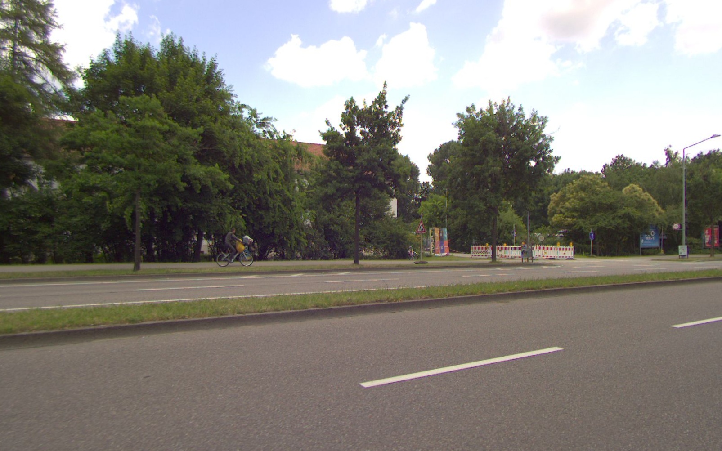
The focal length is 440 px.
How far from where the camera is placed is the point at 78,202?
23158mm

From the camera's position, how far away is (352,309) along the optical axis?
771 cm

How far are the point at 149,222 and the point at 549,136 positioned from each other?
23.1 metres

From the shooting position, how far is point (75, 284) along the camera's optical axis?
12.4 m

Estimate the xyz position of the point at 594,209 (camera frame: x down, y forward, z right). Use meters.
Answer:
(-1.65, 48.43, 25.09)

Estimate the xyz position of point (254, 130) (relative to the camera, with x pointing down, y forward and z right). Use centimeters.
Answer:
(-593, 2866, -691)

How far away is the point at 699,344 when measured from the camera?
237 inches

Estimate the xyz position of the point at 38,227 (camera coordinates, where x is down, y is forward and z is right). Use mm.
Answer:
(119, 22368, -16608)

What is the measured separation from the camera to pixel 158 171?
17830 millimetres

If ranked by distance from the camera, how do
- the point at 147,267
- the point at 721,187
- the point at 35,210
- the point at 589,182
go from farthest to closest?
the point at 589,182, the point at 721,187, the point at 35,210, the point at 147,267

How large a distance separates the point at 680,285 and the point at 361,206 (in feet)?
79.0

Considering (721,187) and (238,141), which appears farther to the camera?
(721,187)

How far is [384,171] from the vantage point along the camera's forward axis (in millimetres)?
23695

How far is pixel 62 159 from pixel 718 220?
75.0m

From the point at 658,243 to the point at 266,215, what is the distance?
51615 mm

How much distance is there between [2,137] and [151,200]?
7236 millimetres

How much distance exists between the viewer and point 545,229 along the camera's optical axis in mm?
53456

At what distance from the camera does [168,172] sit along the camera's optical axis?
58.3 ft

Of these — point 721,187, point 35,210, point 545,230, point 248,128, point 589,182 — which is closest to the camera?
point 35,210

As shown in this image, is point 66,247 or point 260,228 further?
point 260,228

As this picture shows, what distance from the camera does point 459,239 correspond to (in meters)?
59.8

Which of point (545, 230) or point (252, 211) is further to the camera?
point (545, 230)

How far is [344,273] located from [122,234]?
14579 mm
